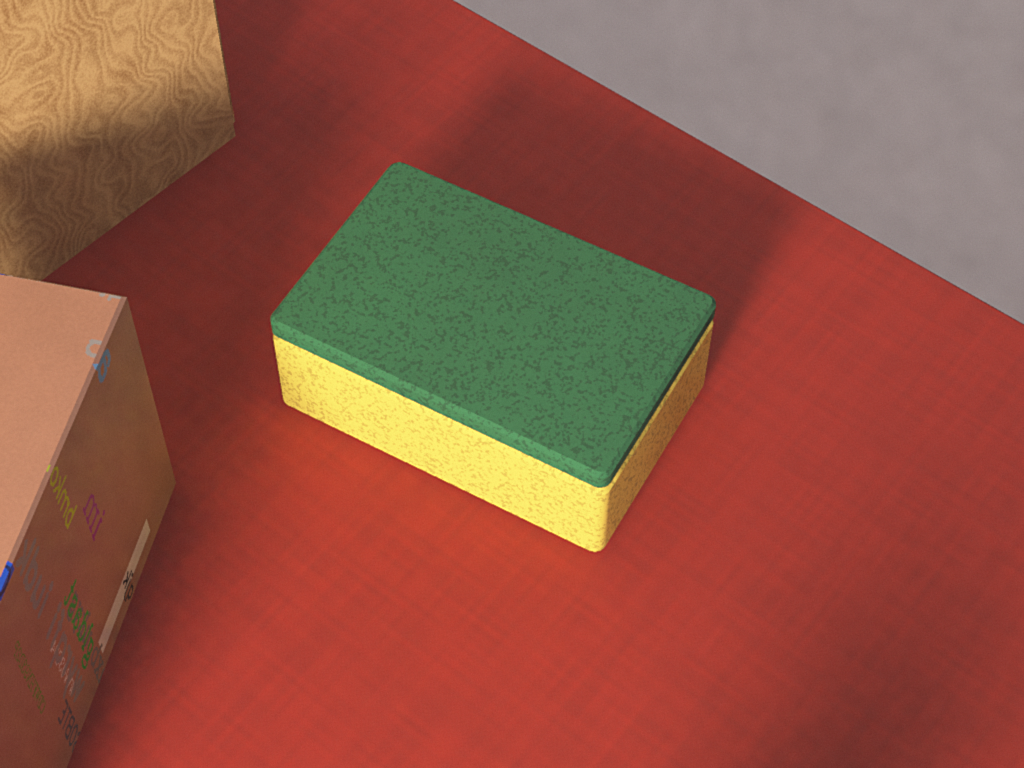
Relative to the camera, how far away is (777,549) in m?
0.435

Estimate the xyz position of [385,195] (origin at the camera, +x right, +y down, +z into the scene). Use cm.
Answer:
(-3.0, -4.5, 45.0)

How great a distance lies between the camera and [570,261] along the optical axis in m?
0.439

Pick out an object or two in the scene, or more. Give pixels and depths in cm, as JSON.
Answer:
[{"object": "sponge", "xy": [494, 352], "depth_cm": 42.4}]

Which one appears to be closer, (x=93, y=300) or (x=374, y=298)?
(x=93, y=300)

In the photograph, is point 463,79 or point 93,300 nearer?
point 93,300

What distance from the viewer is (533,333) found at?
42.7cm

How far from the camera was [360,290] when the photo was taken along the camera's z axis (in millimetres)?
434

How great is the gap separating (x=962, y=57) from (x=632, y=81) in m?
0.235

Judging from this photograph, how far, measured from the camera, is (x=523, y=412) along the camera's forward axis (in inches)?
16.32

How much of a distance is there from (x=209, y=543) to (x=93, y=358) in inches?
2.93

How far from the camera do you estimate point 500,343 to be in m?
0.425

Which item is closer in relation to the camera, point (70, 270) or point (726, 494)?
point (726, 494)

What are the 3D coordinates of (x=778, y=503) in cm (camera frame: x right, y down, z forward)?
(6.3, 2.8, 44.2)

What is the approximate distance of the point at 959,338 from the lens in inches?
18.50

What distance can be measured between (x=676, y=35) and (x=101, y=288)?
24.61 inches

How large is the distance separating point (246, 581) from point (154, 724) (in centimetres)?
3.9

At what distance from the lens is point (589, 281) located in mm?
436
